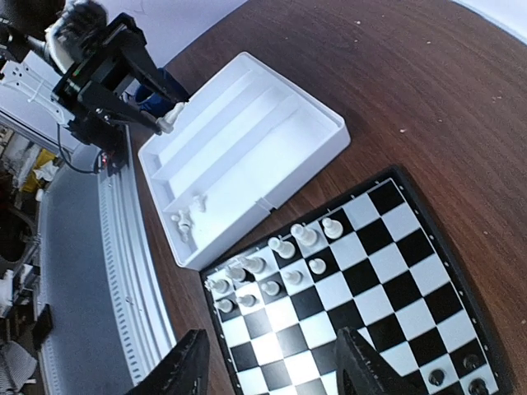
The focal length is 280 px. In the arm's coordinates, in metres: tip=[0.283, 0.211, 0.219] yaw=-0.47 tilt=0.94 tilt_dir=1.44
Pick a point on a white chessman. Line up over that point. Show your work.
White chessman: pixel (284, 248)
Where the gripper would land: (354, 325)
Error right in the image ≈ -0.067 m
Error up in the image ≈ 0.088 m
Image right, in the arm's axes = (cos(yaw), sin(yaw)) = (cos(-0.47), sin(-0.47)) = (0.892, -0.453)
Image up, in the arm's axes = (-sin(yaw), cos(yaw)) = (0.453, 0.892)
Move = error right × image right + error up × image up = -0.067 × (0.892, -0.453) + 0.088 × (0.453, 0.892) = (-0.020, 0.109) m
New position = tip + move = (0.283, 0.211) + (-0.020, 0.109) = (0.263, 0.320) m
Length of the move = √((-0.020)² + 0.109²) = 0.111 m
Lined up before the move (within 0.02 m)? 0.111 ≥ 0.02, so no
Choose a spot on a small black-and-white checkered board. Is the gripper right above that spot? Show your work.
Small black-and-white checkered board: pixel (390, 284)
Where the gripper would land: (354, 325)
Error right in the image ≈ 0.041 m
Error up in the image ≈ 0.038 m
Image right, in the arm's axes = (cos(yaw), sin(yaw)) = (cos(-0.47), sin(-0.47)) = (0.892, -0.453)
Image up, in the arm's axes = (-sin(yaw), cos(yaw)) = (0.453, 0.892)
Move = error right × image right + error up × image up = 0.041 × (0.892, -0.453) + 0.038 × (0.453, 0.892) = (0.054, 0.015) m
New position = tip + move = (0.283, 0.211) + (0.054, 0.015) = (0.337, 0.226) m
Length of the move = √(0.054² + 0.015²) = 0.056 m
Lined up (within 0.02 m)? 0.056 ≥ 0.02, so no
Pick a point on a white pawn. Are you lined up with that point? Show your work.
White pawn: pixel (333, 230)
Where the gripper would land: (354, 325)
Error right in the image ≈ -0.010 m
Error up in the image ≈ 0.101 m
Image right, in the arm's axes = (cos(yaw), sin(yaw)) = (cos(-0.47), sin(-0.47)) = (0.892, -0.453)
Image up, in the arm's axes = (-sin(yaw), cos(yaw)) = (0.453, 0.892)
Move = error right × image right + error up × image up = -0.010 × (0.892, -0.453) + 0.101 × (0.453, 0.892) = (0.037, 0.095) m
New position = tip + move = (0.283, 0.211) + (0.037, 0.095) = (0.320, 0.306) m
Length of the move = √(0.037² + 0.095²) = 0.102 m
Lined up (within 0.02 m)? 0.102 ≥ 0.02, so no
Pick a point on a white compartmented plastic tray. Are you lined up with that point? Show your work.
White compartmented plastic tray: pixel (251, 137)
Where the gripper would land: (354, 325)
Error right in the image ≈ -0.112 m
Error up in the image ≈ 0.255 m
Image right, in the arm's axes = (cos(yaw), sin(yaw)) = (cos(-0.47), sin(-0.47)) = (0.892, -0.453)
Image up, in the arm's axes = (-sin(yaw), cos(yaw)) = (0.453, 0.892)
Move = error right × image right + error up × image up = -0.112 × (0.892, -0.453) + 0.255 × (0.453, 0.892) = (0.016, 0.278) m
New position = tip + move = (0.283, 0.211) + (0.016, 0.278) = (0.299, 0.489) m
Length of the move = √(0.016² + 0.278²) = 0.278 m
Lined up (within 0.02 m)? 0.278 ≥ 0.02, so no
